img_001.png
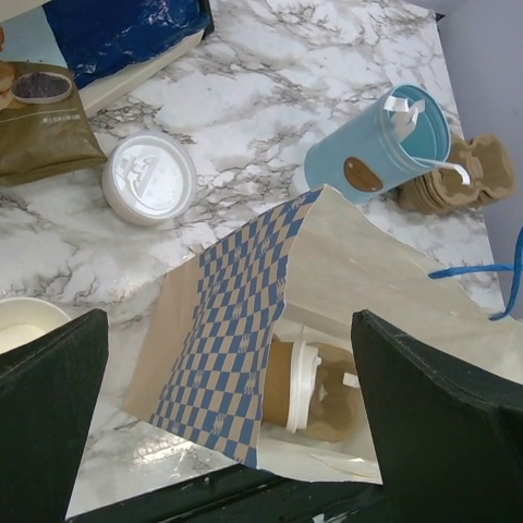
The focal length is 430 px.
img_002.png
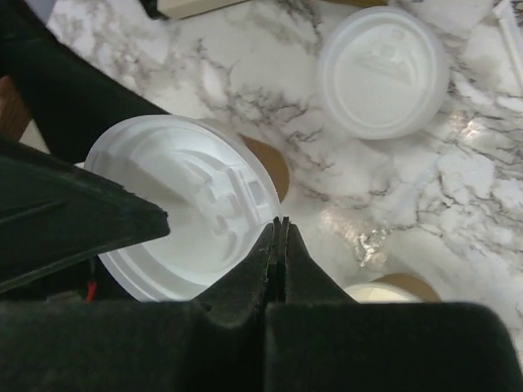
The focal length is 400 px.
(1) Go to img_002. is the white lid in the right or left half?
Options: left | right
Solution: right
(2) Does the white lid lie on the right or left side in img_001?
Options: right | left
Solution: left
